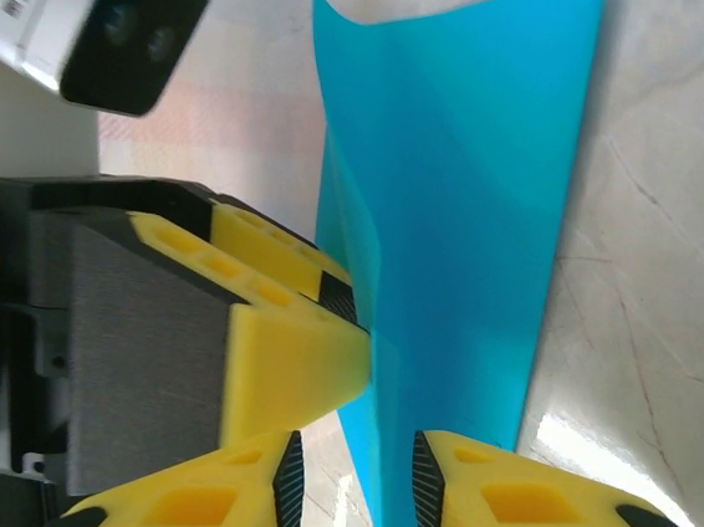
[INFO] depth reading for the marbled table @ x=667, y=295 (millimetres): 86
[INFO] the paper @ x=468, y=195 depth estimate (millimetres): 119
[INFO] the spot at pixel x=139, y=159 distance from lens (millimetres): 374
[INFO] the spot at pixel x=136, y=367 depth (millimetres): 97
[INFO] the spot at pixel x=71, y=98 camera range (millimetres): 113
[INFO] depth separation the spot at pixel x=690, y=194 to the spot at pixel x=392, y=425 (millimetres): 64
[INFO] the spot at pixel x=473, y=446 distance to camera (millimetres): 79
